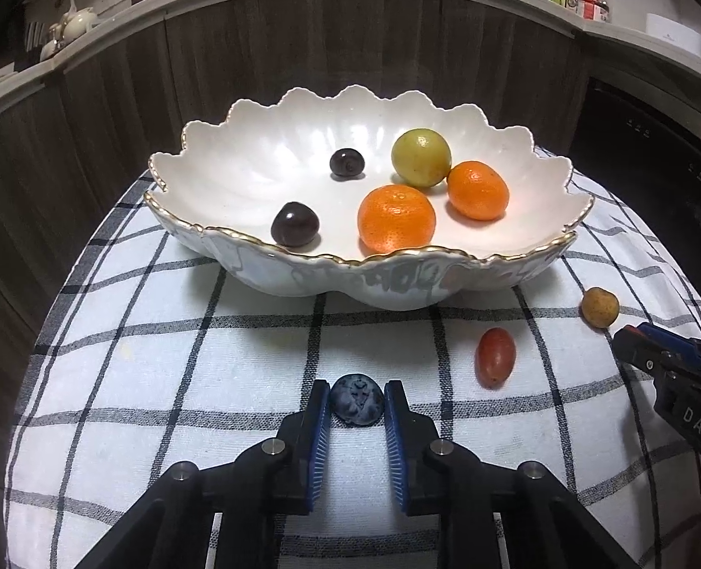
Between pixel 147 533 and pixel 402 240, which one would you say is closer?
pixel 147 533

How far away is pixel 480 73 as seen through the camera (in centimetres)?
54.0

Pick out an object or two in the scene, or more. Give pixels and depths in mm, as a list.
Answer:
- dark wood-panelled counter wall (310, 64): 536 mm
- blueberry (357, 405): 112 mm
- white scalloped bowl (310, 283): 110 mm
- tan round fruit (599, 307): 139 mm

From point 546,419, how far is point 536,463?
0.066m

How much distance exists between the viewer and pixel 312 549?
78 millimetres

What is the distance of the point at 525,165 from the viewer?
206 mm

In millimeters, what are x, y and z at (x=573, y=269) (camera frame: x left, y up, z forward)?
(-166, 16, 184)

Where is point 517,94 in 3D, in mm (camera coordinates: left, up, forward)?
(-405, 483, 566)

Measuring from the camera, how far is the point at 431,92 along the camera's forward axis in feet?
1.935

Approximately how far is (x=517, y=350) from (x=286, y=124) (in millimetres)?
273

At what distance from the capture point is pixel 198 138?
7.84 inches

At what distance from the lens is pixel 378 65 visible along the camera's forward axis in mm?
545

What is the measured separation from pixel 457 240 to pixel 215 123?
0.682 meters

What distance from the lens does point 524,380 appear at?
12.8cm

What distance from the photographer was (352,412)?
112 millimetres

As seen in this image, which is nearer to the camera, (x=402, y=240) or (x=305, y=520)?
(x=305, y=520)

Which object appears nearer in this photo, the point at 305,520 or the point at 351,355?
the point at 305,520

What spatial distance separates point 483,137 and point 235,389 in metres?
0.282
